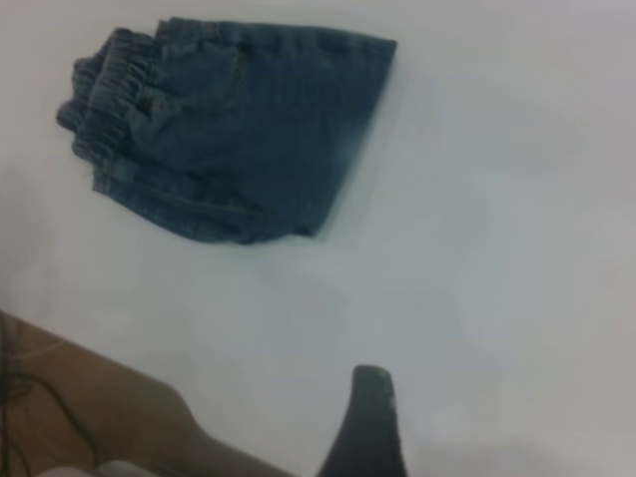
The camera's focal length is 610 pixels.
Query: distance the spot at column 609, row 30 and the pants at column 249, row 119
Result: Approximately 13.2 inches.
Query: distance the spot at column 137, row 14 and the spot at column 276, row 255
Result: Approximately 11.8 inches.
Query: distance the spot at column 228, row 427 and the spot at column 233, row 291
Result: Approximately 4.6 inches.
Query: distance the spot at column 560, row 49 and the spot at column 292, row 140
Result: Approximately 10.1 inches.
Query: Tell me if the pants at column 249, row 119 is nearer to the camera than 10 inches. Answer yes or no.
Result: No.
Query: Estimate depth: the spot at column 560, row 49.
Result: Roughly 22.0 inches from the viewpoint.
